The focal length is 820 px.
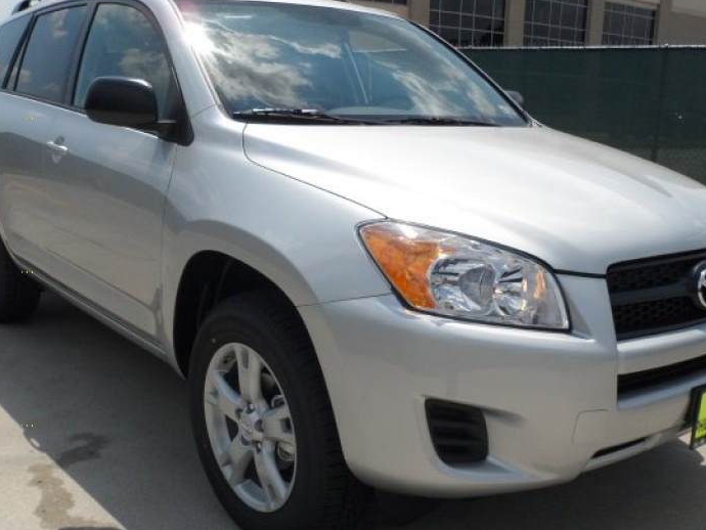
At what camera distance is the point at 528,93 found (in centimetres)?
1150

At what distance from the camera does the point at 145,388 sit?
402 cm

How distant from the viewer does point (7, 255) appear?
4.56 meters

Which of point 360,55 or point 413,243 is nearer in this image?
point 413,243

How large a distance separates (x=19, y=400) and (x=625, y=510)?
271 centimetres

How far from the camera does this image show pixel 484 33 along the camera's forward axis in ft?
123

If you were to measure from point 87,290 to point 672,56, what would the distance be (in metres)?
7.83

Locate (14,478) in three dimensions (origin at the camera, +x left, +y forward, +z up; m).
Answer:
(1.28, 3.04, -0.81)

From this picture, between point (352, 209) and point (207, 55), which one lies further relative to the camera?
point (207, 55)

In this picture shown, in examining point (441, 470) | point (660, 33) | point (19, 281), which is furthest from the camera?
point (660, 33)

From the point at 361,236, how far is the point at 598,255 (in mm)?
644

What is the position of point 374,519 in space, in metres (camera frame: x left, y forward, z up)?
(-0.08, 2.79, -0.88)

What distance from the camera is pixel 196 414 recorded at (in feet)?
9.19

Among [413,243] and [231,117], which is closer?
[413,243]

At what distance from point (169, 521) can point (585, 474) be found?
165 cm

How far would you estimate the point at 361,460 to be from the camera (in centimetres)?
220

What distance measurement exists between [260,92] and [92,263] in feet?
3.65

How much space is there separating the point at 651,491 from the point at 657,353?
1.13m

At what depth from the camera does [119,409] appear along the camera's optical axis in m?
3.75

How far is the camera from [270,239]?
2.40 m

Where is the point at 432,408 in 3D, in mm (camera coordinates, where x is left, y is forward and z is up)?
(-207, 2130, -377)

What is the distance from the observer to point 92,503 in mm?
2884

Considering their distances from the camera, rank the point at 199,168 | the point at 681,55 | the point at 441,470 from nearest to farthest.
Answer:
the point at 441,470
the point at 199,168
the point at 681,55
